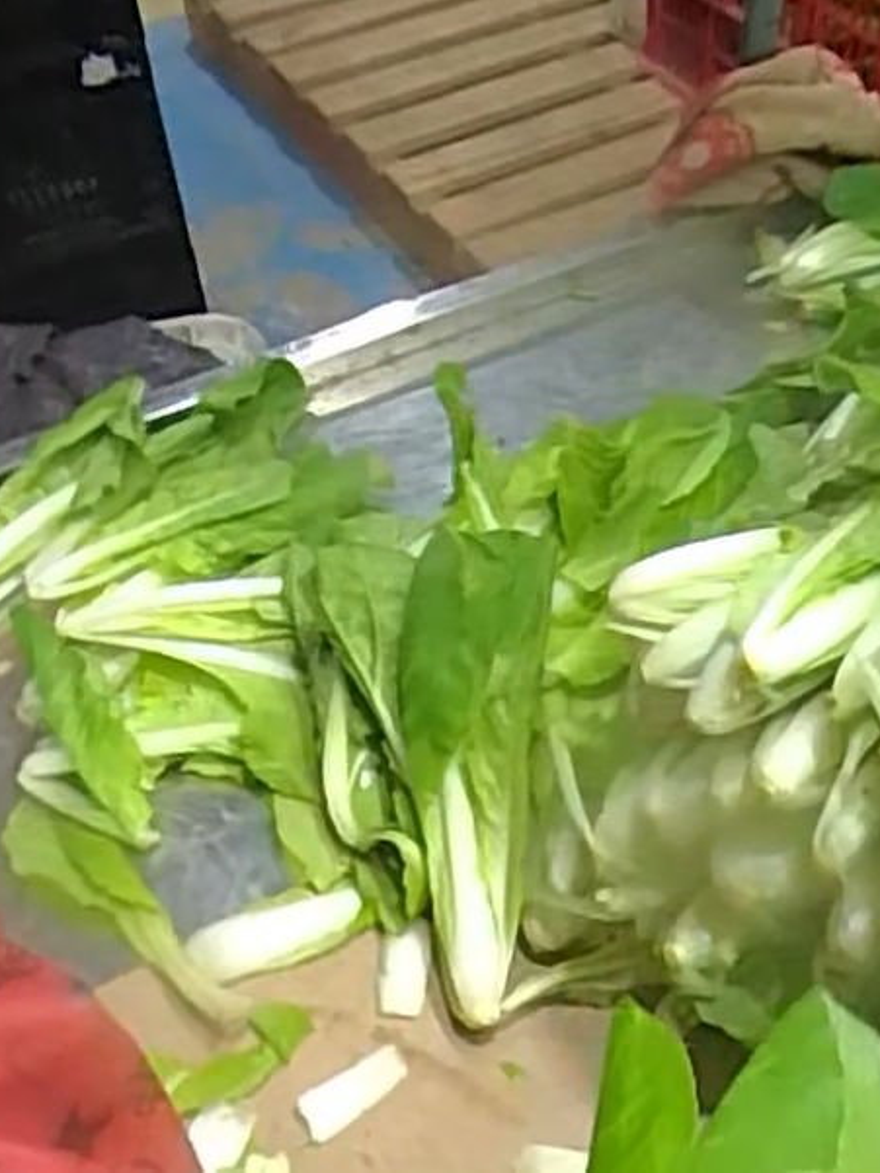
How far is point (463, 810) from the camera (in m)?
0.454
